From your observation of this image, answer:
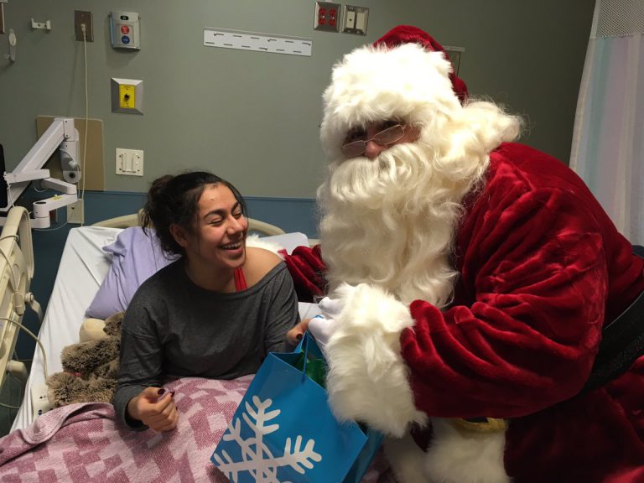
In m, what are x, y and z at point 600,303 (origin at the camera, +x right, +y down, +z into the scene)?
(0.49, 0.11, 0.89)

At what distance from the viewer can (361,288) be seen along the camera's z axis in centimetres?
102

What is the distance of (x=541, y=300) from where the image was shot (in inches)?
33.7

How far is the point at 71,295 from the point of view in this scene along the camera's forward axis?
6.61 feet

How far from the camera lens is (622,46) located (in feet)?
6.97

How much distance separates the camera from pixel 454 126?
1128mm

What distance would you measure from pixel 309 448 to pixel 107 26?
2059 millimetres

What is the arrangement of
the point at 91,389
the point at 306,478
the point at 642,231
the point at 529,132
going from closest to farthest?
the point at 306,478, the point at 91,389, the point at 642,231, the point at 529,132

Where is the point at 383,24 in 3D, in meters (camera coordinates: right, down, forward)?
(0.30, -1.07, 2.52)

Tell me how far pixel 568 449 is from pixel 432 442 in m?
0.27

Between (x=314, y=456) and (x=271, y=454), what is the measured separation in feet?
0.36

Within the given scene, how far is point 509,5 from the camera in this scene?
263 cm

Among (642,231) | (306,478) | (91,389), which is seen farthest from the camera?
(642,231)

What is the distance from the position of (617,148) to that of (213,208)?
1.79 meters

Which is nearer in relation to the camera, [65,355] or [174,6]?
[65,355]

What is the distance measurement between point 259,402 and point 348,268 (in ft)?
1.21

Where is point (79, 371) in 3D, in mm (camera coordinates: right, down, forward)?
(-742, 399, 1567)

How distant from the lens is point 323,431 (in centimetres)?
102

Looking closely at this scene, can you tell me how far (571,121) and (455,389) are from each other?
2509 millimetres

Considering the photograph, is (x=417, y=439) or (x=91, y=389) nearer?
(x=417, y=439)

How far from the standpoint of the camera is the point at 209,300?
54.7 inches

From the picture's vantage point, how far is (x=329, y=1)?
241cm
